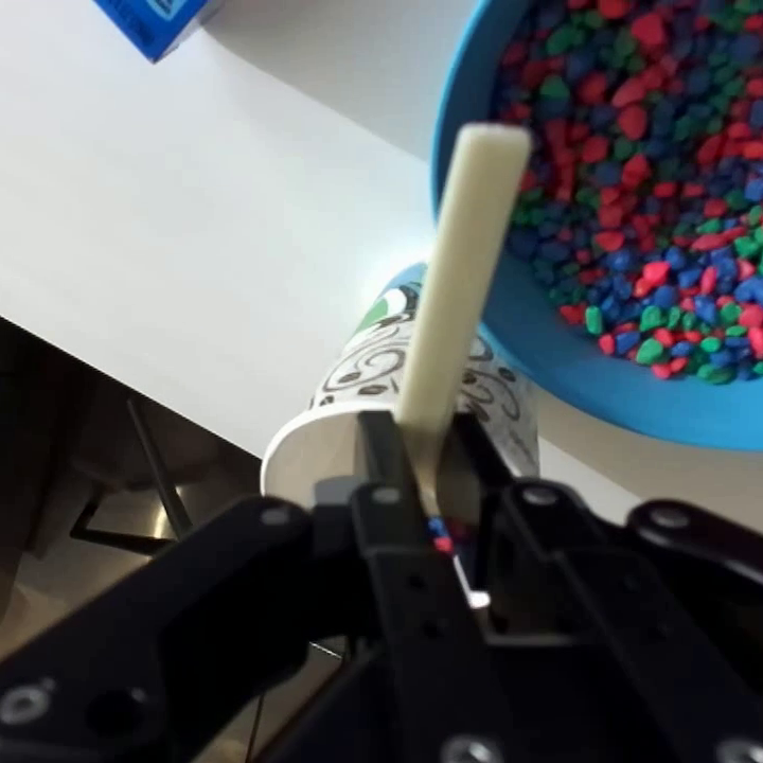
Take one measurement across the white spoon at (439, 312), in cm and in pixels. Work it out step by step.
Physical span ≈ 1.2 cm
Edges: (418, 308), (479, 322)
Apparent span = sqrt((479 - 418)^2 + (322 - 308)^2) = 63 px
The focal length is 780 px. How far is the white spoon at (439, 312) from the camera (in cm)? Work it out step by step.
Depth = focal length * physical span / apparent span = 780 * 1.2 / 63 = 14.9 cm
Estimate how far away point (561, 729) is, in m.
0.083
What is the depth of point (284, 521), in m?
0.119
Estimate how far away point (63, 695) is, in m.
0.085
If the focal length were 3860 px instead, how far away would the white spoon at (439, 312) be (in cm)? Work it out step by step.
Depth = focal length * physical span / apparent span = 3860 * 1.2 / 63 = 73.5 cm
